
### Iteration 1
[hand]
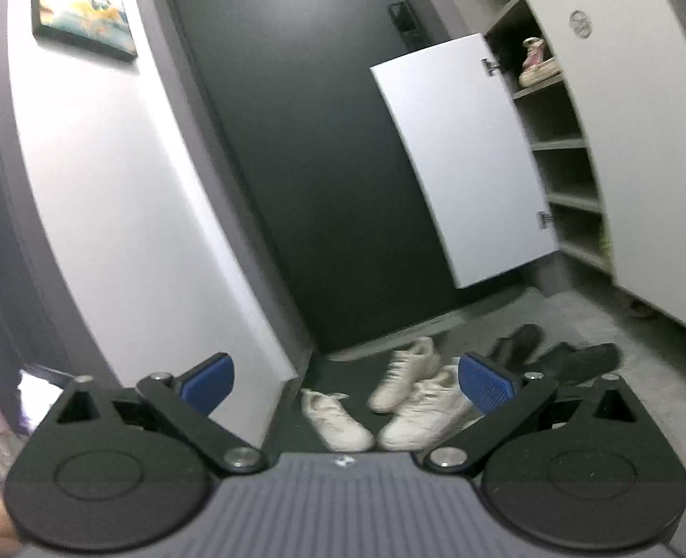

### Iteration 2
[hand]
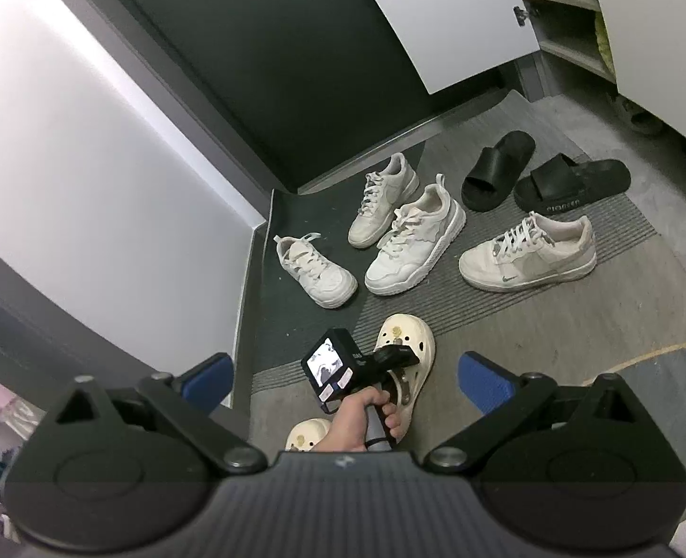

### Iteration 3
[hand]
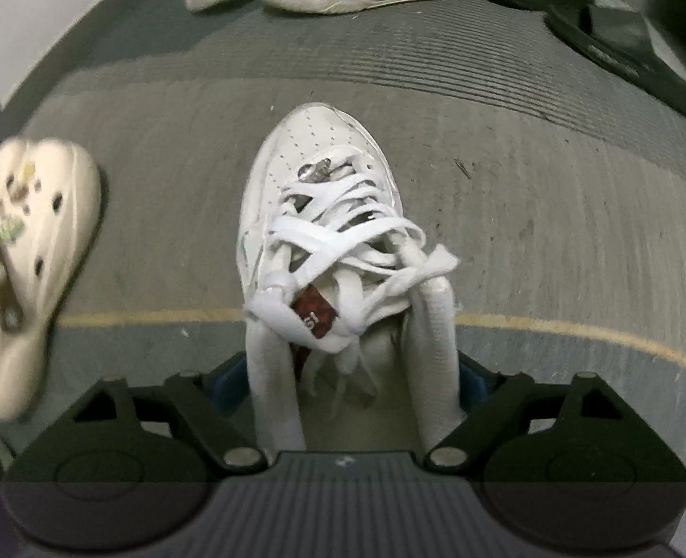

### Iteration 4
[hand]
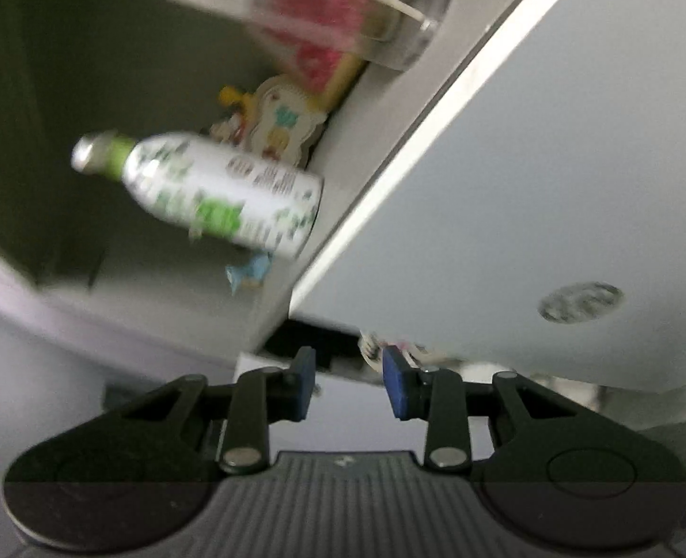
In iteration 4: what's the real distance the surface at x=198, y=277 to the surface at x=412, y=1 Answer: 24.2 inches
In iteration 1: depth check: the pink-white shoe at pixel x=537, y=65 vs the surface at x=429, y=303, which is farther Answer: The surface at x=429, y=303
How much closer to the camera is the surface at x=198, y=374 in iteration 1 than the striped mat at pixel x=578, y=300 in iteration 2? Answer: 16.6 inches
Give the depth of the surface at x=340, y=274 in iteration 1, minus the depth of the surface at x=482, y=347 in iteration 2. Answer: 30.5 inches
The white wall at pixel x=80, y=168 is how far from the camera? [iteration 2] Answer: 23.8 inches
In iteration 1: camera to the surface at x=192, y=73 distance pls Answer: 44.7 inches
